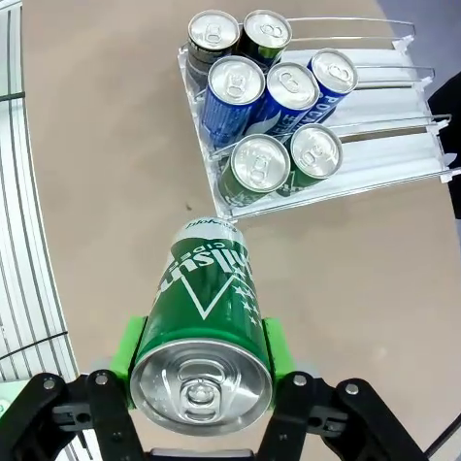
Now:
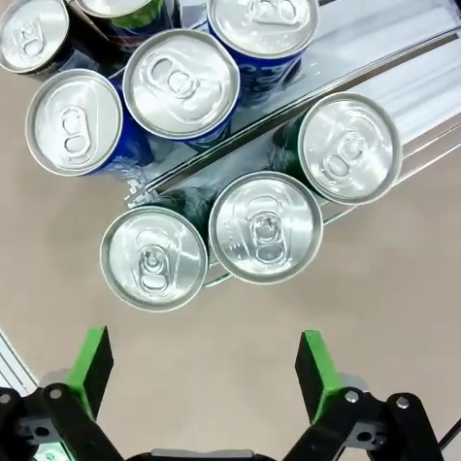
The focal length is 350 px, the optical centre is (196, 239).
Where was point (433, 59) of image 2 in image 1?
[407, 140]
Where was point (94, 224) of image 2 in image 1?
[166, 175]
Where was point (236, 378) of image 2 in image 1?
hidden
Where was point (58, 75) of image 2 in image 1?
[235, 57]
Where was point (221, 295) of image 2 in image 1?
hidden
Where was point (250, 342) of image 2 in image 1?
hidden
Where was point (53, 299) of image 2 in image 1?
[108, 222]
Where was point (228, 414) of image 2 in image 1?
hidden
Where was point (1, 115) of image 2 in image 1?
[120, 79]
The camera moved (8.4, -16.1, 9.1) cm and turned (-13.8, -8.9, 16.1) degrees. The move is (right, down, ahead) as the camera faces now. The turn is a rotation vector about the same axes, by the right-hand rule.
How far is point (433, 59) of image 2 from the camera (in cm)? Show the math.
In image 1: (407, 140)
Lens distortion: too large to triangulate
Depth ≈ 23.9 cm
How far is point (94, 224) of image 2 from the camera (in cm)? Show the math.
In image 1: (166, 175)
Lens distortion: small
With the camera's turn undone = (166, 175) rotated by (13.8, 8.9, -16.1) degrees = (190, 88)
Disparity in y = 88 − 224 = -136 px
Pixels from centre = 88 − 239 = -151 px
Depth = (focal length × move down − pixels from centre × move ahead) / disparity = (350 × (-16.1) − (-151) × 9.1) / (-136) = (-5635 − (-1374.1)) / (-136) = -4260.9 / (-136) = 31.3 cm
